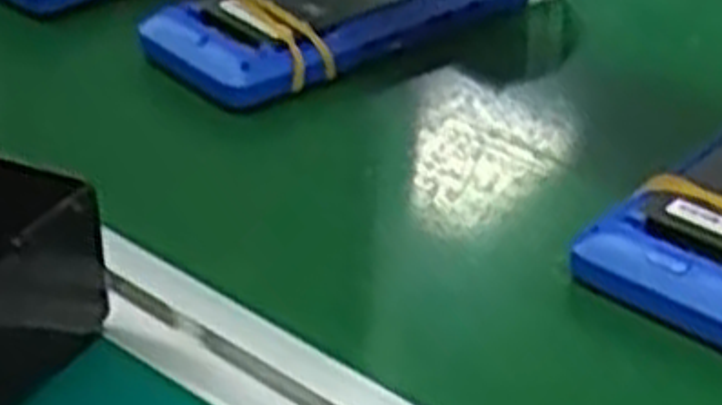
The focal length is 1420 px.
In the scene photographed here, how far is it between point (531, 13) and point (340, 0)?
0.354 feet

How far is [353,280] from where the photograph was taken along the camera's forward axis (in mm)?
1001

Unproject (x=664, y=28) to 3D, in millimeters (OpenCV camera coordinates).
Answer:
(167, -96, 772)

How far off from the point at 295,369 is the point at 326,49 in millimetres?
186

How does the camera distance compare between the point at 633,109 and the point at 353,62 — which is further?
the point at 633,109

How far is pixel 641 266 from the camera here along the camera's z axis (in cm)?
48.7

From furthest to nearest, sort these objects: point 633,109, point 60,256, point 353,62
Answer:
point 633,109, point 353,62, point 60,256

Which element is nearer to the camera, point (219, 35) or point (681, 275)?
point (681, 275)

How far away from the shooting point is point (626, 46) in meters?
0.767

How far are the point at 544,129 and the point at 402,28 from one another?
0.299ft

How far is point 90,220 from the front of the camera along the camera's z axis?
1.484 feet

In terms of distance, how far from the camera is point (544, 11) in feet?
2.365

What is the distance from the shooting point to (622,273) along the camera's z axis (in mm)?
491

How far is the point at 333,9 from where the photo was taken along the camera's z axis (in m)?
0.665

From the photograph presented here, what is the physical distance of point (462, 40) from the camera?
696mm

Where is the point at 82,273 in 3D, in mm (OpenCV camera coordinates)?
(-91, 23, 472)

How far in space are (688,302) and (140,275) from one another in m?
0.186

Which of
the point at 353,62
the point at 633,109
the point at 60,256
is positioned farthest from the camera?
the point at 633,109

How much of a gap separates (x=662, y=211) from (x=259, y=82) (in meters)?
0.194

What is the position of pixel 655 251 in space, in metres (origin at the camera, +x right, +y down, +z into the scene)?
(0.103, 0.017, 0.493)

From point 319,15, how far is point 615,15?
181 millimetres

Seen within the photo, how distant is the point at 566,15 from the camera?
734 mm
